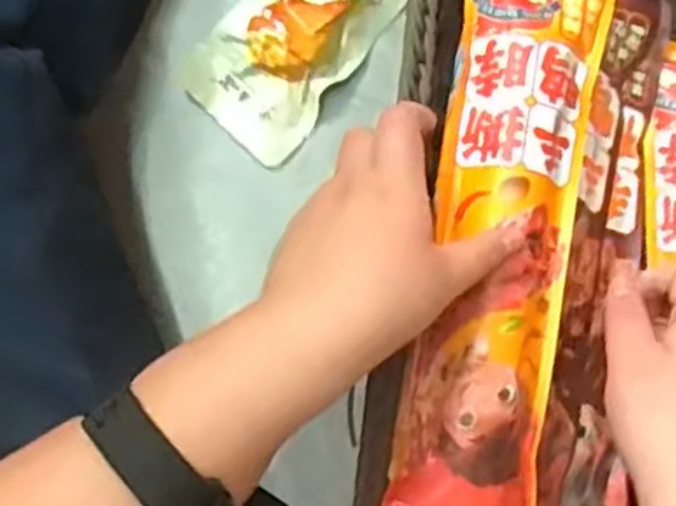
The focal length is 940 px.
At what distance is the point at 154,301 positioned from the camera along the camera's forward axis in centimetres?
50.6

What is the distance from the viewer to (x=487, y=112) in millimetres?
469

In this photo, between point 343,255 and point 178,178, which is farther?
point 178,178

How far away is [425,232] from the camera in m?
0.416

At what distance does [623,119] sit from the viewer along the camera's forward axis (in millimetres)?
527

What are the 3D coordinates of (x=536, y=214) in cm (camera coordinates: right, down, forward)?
(9.6, -1.9, 45.6)

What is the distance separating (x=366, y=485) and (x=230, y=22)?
28.5cm

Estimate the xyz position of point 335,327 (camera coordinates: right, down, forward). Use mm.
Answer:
(-1, 30, 385)

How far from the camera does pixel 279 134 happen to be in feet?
1.852

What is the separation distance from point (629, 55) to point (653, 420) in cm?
21.7

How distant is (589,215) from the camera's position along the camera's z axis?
19.86 inches

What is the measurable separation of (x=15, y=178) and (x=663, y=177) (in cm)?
34.6

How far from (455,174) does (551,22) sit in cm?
9.2

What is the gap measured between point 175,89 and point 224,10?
0.194 feet

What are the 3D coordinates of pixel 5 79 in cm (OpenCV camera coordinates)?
(-15.0, -7.8, 42.0)

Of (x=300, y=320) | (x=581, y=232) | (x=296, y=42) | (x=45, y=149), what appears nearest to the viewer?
(x=300, y=320)

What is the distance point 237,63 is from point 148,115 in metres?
0.063

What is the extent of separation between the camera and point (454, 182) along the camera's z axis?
1.550 ft

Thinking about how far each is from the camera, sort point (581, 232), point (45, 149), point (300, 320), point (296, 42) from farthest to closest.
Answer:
point (296, 42) → point (581, 232) → point (45, 149) → point (300, 320)

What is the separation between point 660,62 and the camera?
21.20 inches

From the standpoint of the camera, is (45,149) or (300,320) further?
(45,149)

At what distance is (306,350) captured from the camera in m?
0.379

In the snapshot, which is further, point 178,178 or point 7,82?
point 178,178
